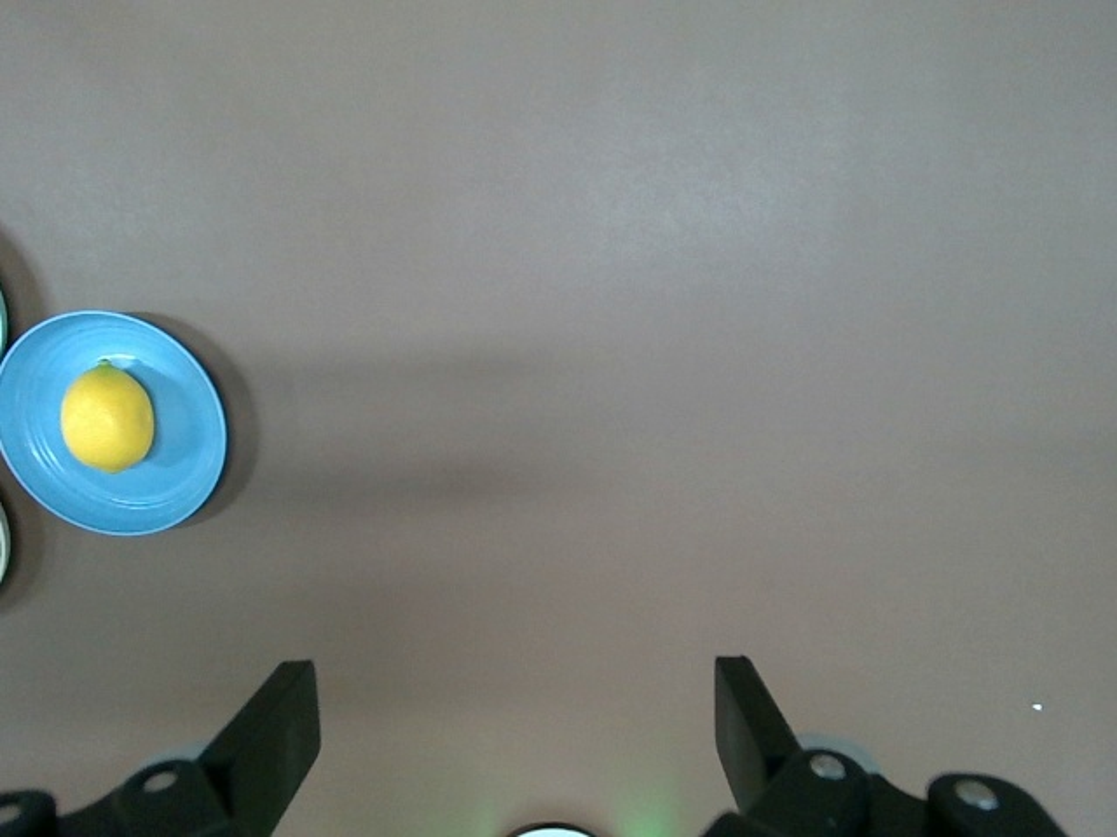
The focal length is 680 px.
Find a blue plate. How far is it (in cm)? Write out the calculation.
Location: (152, 496)
Edges: (113, 313), (113, 534)
Apparent size = 534 - 313 = 221 px
Actual size ~ 19.8 cm
Distance = focal length * actual size / apparent size = 680 * 19.8 / 221 = 60.9 cm
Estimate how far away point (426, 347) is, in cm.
58.0
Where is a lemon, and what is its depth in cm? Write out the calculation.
Location: (107, 405)
Edges: (78, 377), (135, 462)
Apparent size = sqrt((135 - 78)**2 + (462 - 377)**2) = 102 px
Actual size ~ 8.0 cm
Distance = focal length * actual size / apparent size = 680 * 8.0 / 102 = 53.3 cm
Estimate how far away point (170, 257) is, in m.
0.565
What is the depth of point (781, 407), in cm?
58.7
